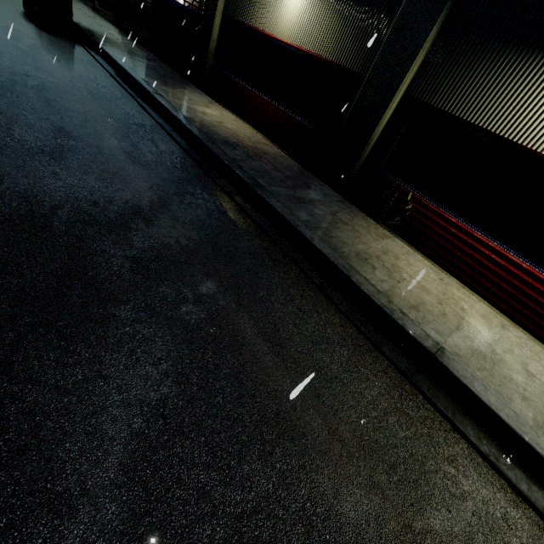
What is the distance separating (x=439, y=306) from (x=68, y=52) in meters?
12.4

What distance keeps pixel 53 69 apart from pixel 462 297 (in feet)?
35.1

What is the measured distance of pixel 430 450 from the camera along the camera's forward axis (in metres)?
2.64

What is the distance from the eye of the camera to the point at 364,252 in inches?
194

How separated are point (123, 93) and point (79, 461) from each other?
8824 millimetres

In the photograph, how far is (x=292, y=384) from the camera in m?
2.61

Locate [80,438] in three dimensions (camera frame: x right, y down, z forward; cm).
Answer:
(-122, 106, 173)

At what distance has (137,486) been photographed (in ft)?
5.45

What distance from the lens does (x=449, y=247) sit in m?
5.99

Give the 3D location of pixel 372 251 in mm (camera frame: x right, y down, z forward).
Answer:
(1891, -391, 5105)

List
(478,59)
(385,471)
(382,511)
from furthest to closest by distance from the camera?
(478,59) > (385,471) > (382,511)

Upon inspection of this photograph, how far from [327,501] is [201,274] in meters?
2.43

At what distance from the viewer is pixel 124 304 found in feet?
8.43

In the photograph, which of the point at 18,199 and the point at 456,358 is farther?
the point at 456,358

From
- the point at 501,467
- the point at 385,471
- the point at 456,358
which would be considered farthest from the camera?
the point at 456,358

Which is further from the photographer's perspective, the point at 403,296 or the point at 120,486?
the point at 403,296

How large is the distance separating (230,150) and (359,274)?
14.2 feet

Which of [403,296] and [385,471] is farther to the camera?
[403,296]

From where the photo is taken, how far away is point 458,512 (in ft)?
7.53

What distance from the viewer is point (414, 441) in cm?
265

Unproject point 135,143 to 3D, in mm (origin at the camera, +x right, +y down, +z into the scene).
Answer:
(-2682, -2532, 5348)

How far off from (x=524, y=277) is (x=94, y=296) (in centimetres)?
699

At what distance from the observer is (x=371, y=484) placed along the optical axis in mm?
2193
